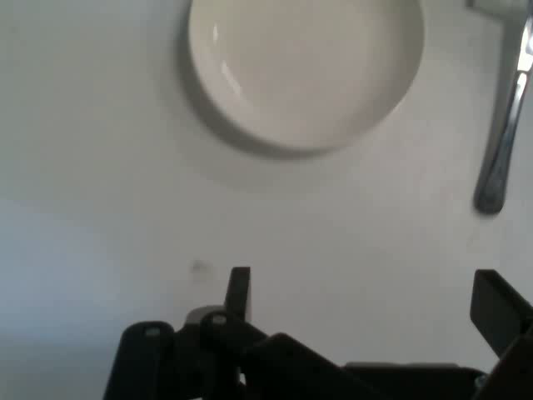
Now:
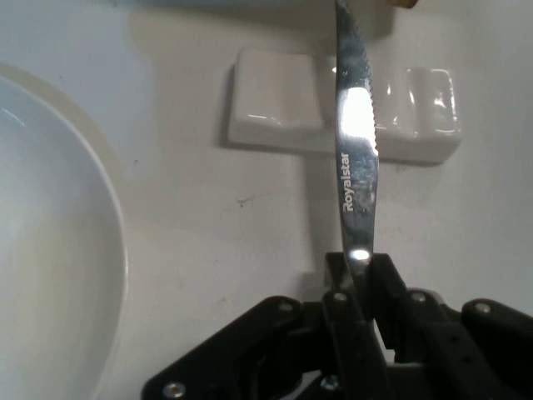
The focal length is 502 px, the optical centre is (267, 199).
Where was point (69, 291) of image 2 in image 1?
[372, 72]
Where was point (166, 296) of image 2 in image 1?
[411, 89]
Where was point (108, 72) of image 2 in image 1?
out of view
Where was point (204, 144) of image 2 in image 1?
[447, 18]
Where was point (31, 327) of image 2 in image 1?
[351, 84]
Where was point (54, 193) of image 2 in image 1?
[374, 22]
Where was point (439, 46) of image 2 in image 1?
out of view
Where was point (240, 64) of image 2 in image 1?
out of view
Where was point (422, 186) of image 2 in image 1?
out of view
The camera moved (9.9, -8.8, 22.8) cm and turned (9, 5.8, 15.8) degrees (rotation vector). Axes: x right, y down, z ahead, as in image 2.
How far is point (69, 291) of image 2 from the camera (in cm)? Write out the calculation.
Match in image 1: (372, 72)
Lens distortion: small
With the camera's turn undone = (372, 72) rotated by (-9, -5.8, -15.8) degrees = (292, 138)
Disparity in x = 292 − 69 = 223 px
Pixels from centre = 292 − 267 = 25 px
Depth = (focal length × move right − pixels from centre × move ahead) / disparity = (502 × 9.9 − 25 × 22.8) / 223 = (4969.8 − 570) / 223 = 4399.8 / 223 = 19.7 cm
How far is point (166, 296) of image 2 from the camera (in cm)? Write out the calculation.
Match in image 1: (411, 89)
Lens distortion: small
With the camera's turn undone = (411, 89) rotated by (-9, -5.8, -15.8) degrees = (332, 144)
Disparity in x = 332 − 166 = 166 px
Pixels from centre = 332 − 267 = 65 px
Depth = (focal length × move right − pixels from centre × move ahead) / disparity = (502 × 9.9 − 65 × 22.8) / 166 = (4969.8 − 1482) / 166 = 3487.8 / 166 = 21.0 cm
